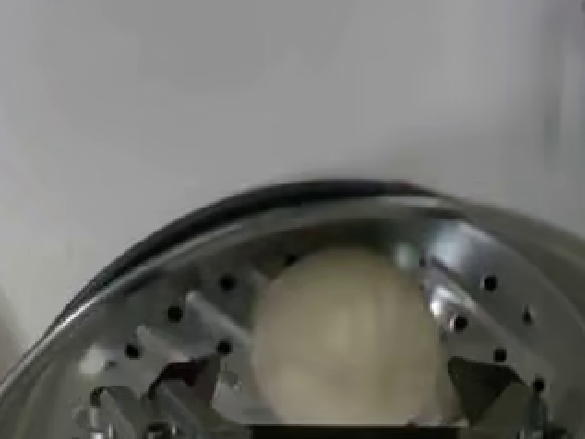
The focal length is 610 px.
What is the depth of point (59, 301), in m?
0.376
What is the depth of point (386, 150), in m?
0.398
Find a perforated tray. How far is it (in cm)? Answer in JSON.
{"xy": [523, 318], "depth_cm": 27.3}
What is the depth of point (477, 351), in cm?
27.2
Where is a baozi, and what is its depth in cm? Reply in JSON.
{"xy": [344, 327], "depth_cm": 21.4}
